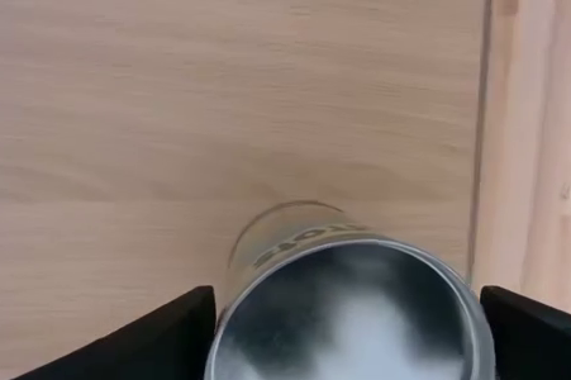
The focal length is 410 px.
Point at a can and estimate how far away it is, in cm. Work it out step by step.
Position in the image: (350, 348)
Edges: (217, 328), (489, 328)
Apparent size = 489 - 217 = 272 px
Actual size ≈ 6.4 cm
Depth = focal length * actual size / apparent size = 410 * 6.4 / 272 = 9.6 cm
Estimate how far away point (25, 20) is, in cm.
15.8
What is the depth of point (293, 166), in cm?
18.4
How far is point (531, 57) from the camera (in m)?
0.235
